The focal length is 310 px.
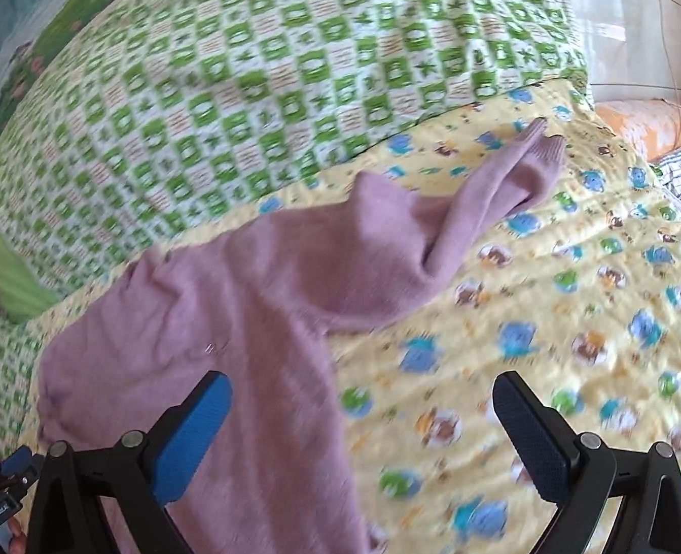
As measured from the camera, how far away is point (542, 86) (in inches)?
12.80

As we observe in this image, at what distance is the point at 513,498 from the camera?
4.87 inches

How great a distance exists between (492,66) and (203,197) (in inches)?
17.49

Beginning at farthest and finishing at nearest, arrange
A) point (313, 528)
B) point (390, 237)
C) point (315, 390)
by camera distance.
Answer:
point (390, 237) > point (315, 390) > point (313, 528)

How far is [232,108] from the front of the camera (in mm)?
341

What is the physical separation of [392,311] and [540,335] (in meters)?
0.118

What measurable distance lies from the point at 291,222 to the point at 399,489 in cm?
30.4

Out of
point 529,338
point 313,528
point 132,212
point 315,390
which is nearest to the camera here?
point 313,528

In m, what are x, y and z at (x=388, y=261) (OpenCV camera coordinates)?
(0.038, -0.012, 0.251)

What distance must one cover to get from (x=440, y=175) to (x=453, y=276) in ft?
0.464

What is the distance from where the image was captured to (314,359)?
0.246 metres

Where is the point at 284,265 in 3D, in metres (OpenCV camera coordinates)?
(-0.058, -0.012, 0.317)

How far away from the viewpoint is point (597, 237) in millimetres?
210

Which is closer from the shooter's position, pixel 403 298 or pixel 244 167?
pixel 403 298

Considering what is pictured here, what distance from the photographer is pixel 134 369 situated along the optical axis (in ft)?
1.021

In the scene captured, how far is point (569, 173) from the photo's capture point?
262mm

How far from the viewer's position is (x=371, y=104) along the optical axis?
36.3 cm

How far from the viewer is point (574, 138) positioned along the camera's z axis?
284 mm

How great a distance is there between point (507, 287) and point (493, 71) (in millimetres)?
311

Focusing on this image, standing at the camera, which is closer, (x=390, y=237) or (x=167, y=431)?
(x=167, y=431)

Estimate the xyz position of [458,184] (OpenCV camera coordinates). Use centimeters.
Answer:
(12.7, -10.2, 31.3)

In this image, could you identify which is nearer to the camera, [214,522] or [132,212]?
[214,522]

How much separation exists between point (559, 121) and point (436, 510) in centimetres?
45.0
